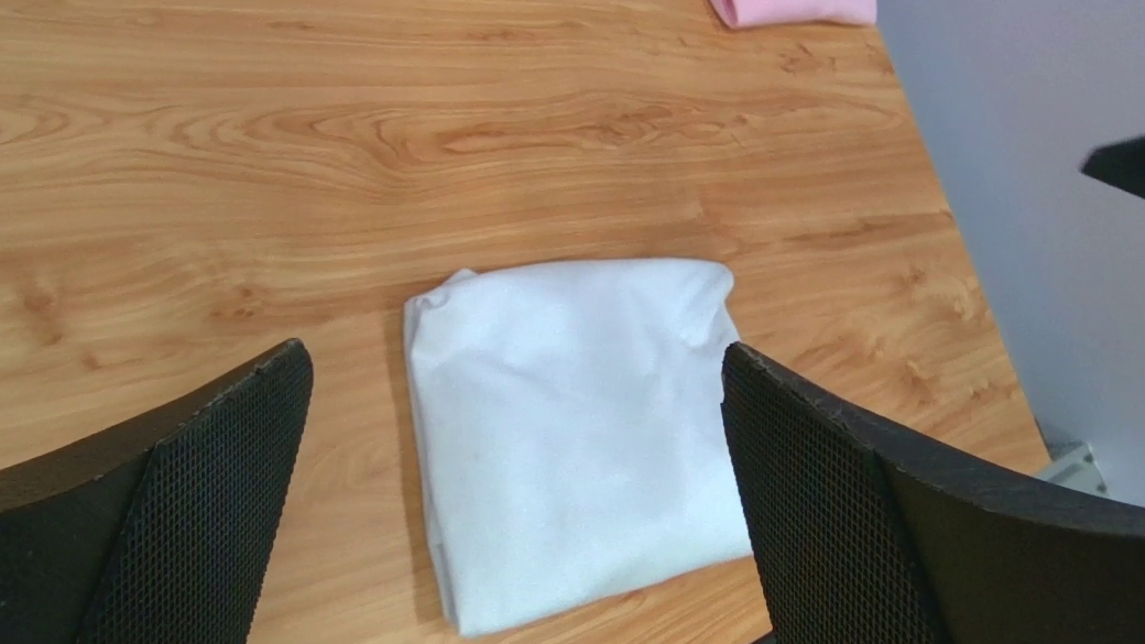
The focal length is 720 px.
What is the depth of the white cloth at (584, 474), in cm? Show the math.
True span ≈ 19.4 cm
Opposite edges: (563, 262), (597, 598)
Apparent span = √((597 − 563)² + (598 − 262)²) = 338 px
Distance from the camera = focal length × true span / apparent span = 720 × 19.4 / 338 = 41.3 cm
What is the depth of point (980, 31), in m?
0.74
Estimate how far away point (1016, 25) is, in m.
0.71
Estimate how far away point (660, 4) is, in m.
0.61
